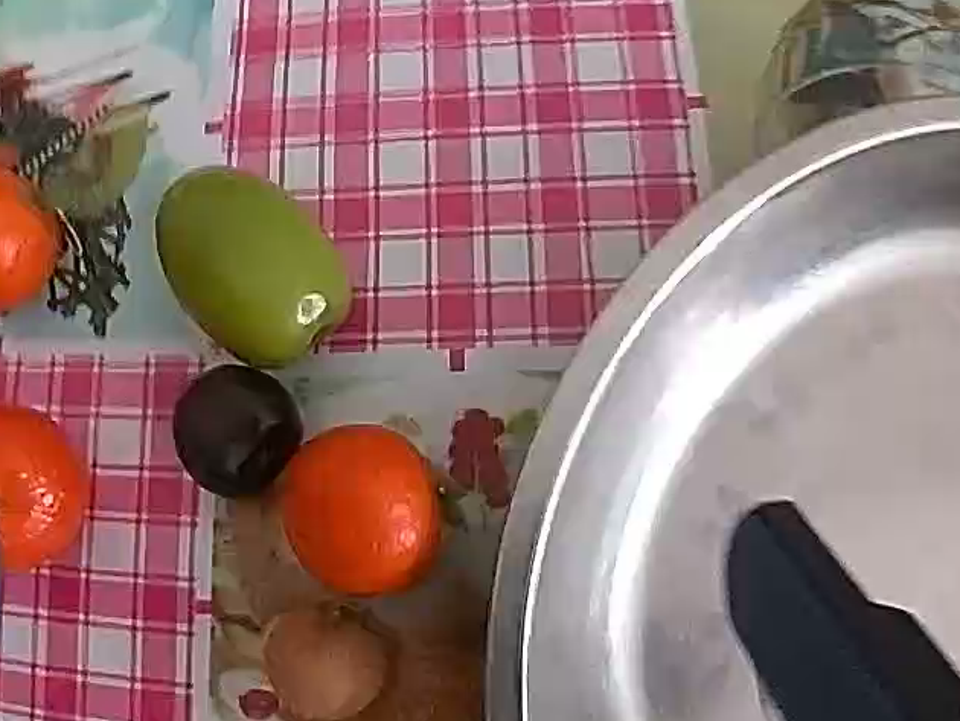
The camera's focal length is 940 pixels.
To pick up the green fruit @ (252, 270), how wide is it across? 3.5 centimeters
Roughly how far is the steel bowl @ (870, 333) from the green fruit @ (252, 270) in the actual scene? 14.9 centimeters
